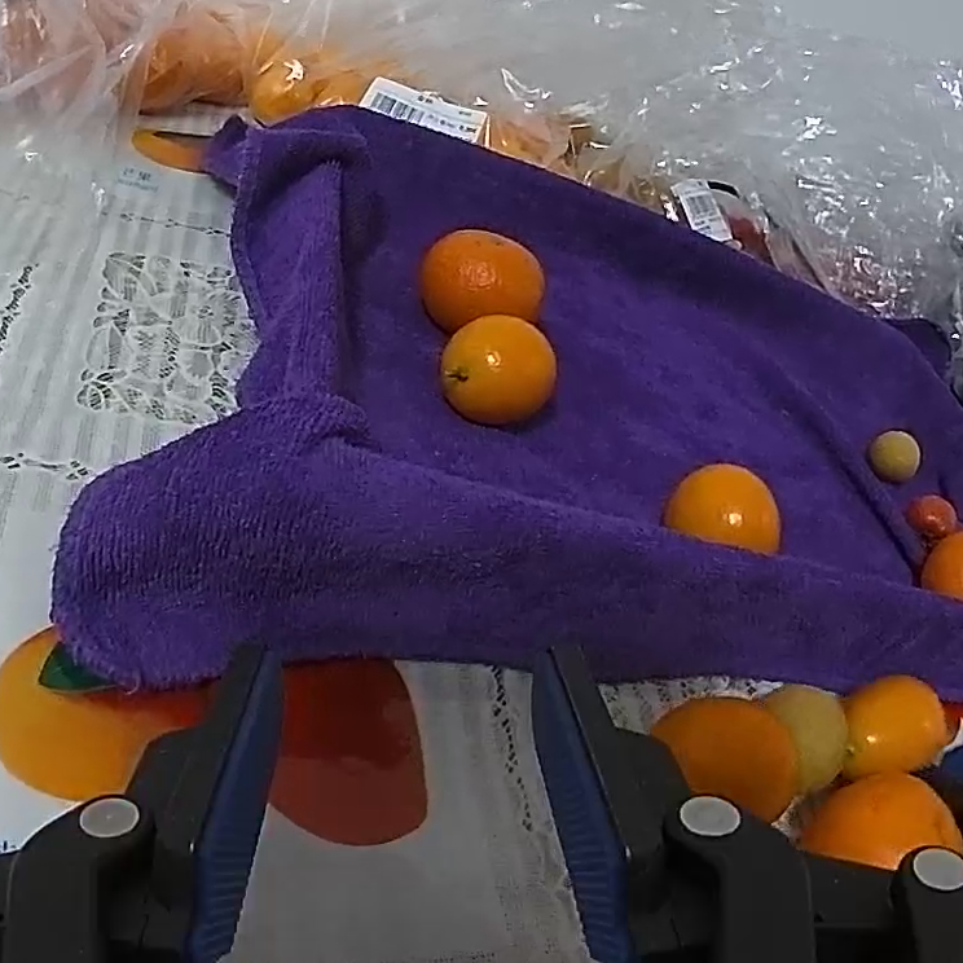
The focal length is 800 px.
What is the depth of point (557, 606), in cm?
16.8
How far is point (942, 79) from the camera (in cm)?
30.8
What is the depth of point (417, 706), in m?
0.160
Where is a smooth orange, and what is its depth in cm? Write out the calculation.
Location: (496, 363)
Edge pixels: (440, 370), (555, 370)
Span in the image = 555 - 440 = 115 px
Actual span ≈ 3.3 cm
Depth = focal length · actual span / span in the image = 800 · 3.3 / 115 = 23.0 cm
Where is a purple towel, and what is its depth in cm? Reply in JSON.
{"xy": [338, 520], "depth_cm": 14.5}
